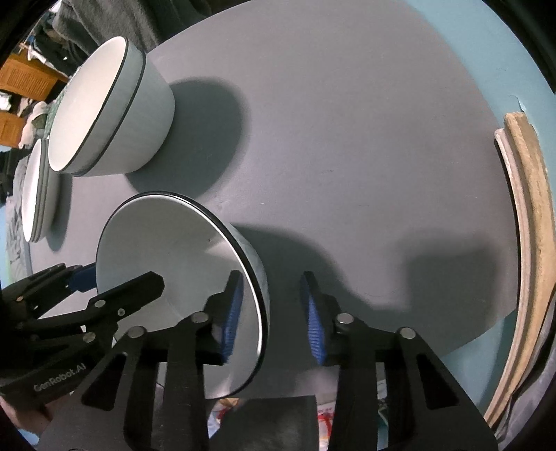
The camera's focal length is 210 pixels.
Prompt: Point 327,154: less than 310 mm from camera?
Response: yes

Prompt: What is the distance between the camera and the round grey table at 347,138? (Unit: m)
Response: 0.127 m

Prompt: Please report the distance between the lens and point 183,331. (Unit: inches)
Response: 2.7 in

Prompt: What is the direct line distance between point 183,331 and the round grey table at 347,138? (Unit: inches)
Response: 5.6 in

